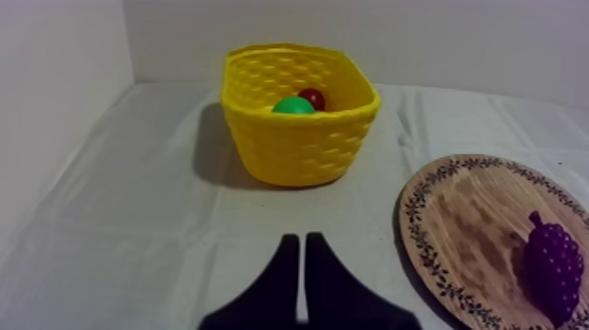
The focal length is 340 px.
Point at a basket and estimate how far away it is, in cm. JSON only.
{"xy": [298, 145], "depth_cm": 38.4}
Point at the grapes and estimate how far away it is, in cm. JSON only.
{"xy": [552, 269], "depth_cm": 27.7}
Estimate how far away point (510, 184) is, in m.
0.437
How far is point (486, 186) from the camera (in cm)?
43.4
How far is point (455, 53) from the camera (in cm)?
64.0
